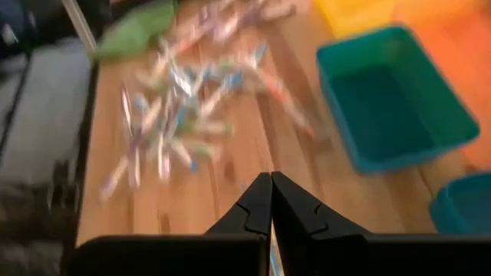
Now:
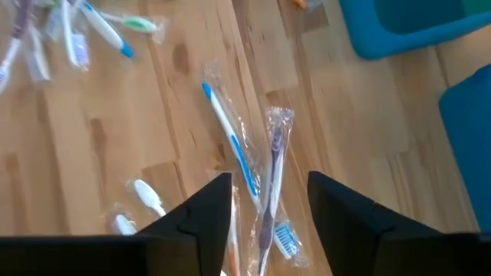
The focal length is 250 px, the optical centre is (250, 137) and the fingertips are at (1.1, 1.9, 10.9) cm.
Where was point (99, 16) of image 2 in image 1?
[179, 146]
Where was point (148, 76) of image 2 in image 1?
[206, 185]
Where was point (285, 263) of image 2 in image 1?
out of view
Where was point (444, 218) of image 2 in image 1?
out of view
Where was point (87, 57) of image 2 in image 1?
[169, 172]
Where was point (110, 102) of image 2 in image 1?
[177, 202]
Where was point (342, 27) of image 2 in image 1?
[344, 153]
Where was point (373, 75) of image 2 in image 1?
[369, 187]
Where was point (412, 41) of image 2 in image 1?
[388, 167]
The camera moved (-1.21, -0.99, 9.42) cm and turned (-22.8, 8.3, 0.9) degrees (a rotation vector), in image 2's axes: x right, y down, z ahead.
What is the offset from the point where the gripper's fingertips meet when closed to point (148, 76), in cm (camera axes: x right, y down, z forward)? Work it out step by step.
Match in image 1: (206, 185)
Lens distortion: small
Corrected for the turn = (206, 185) rotated by (22.8, -8.3, -0.9) degrees = (167, 85)
Shift in x = 167 − 148 = 19 px
Pixels from centre = 167 − 250 = -83 px
Depth = (focal length × move right − pixels from centre × move ahead) ÷ shift = (250 × (-1.21) − (-83) × 9.42) ÷ 19 = (-302.5 − (-781.86)) ÷ 19 = 479.36 ÷ 19 = 25.2 cm
Right of the camera = (x − centre x) × depth ÷ focal length = (148 − 250) × 25.2 ÷ 250 = -10.3 cm
Down from the camera = (y − centre y) × depth ÷ focal length = (76 − 137) × 25.2 ÷ 250 = -6.1 cm
Offset = (right, down, depth) − fingertips = (-10.3, -6.1, 25.2) − (1.1, 1.9, 10.9) = (-11.4, -8.0, 14.3) cm
If I closed now, would that point be between the fingertips? no
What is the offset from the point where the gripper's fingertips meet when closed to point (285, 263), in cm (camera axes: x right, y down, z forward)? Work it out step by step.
Match in image 1: out of view, so can't triangulate
Depth by eye ≈ 23.0 cm
Right of the camera = (x − centre x) × depth ÷ focal length = (285 − 250) × 23.0 ÷ 250 = 3.2 cm
Down from the camera = (y − centre y) × depth ÷ focal length = (263 − 137) × 23.0 ÷ 250 = 11.6 cm
Offset = (right, down, depth) − fingertips = (3.2, 11.6, 23.0) − (1.1, 1.9, 10.9) = (2.1, 9.7, 12.1) cm
If I closed now, would that point be between the fingertips? no
